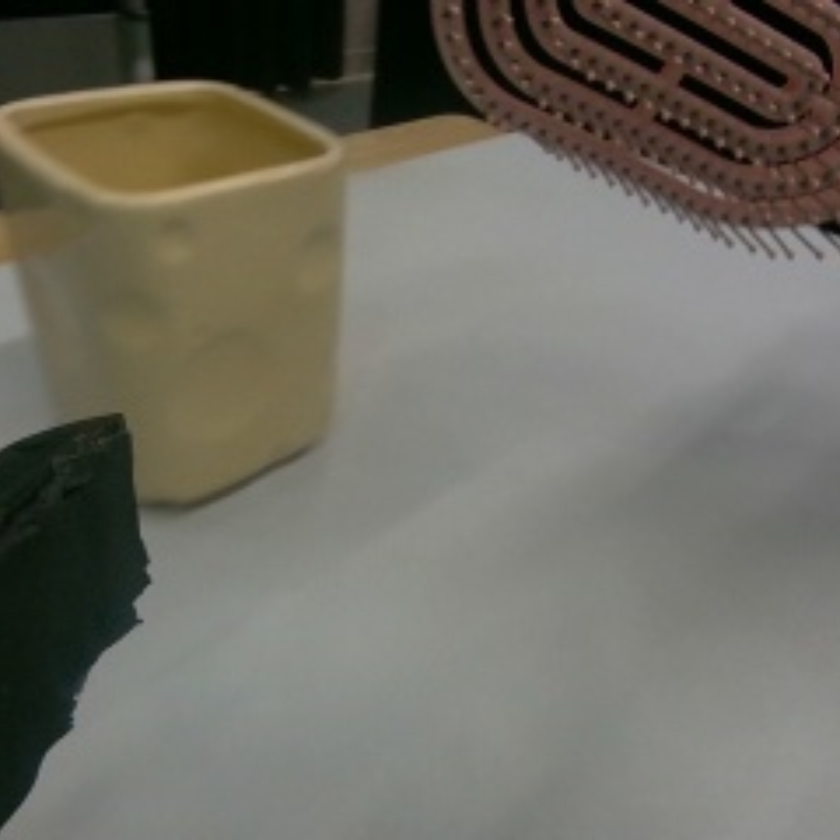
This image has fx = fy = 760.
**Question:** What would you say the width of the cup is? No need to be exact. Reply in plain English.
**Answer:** 95mm or so.

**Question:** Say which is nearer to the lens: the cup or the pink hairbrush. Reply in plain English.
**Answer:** That would be the pink hairbrush.

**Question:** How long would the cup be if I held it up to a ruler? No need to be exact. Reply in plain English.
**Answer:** Approximately 135mm.

